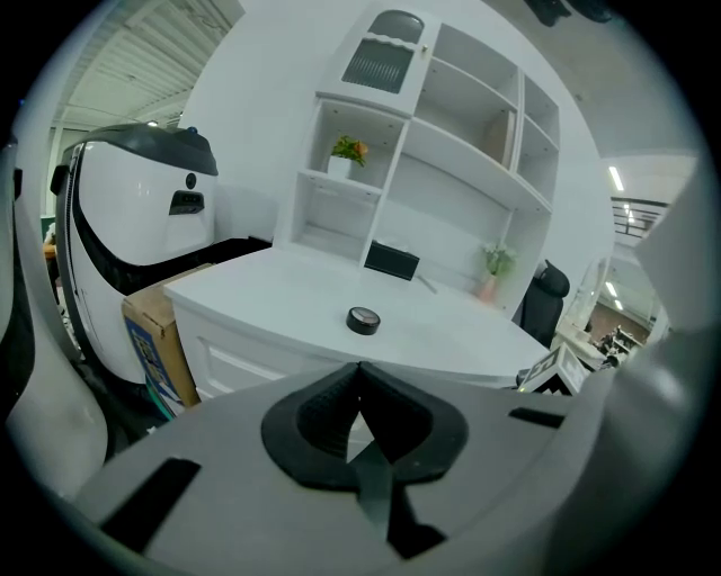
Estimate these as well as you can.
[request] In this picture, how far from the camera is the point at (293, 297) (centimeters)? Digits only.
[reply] 26
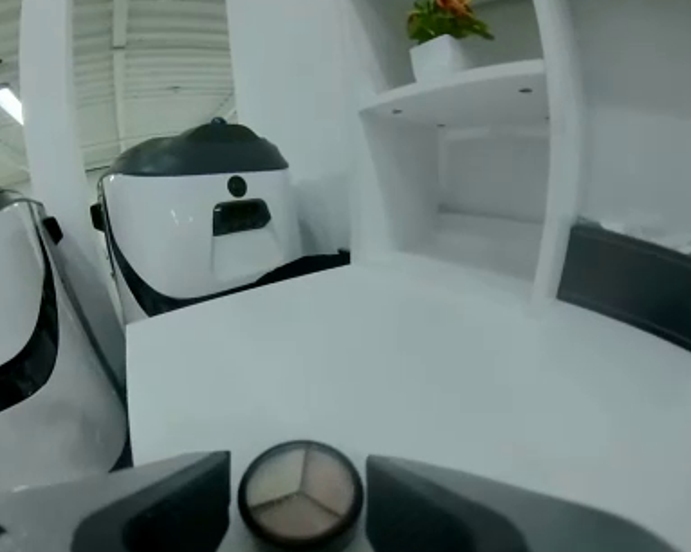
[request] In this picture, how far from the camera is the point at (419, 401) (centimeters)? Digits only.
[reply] 16
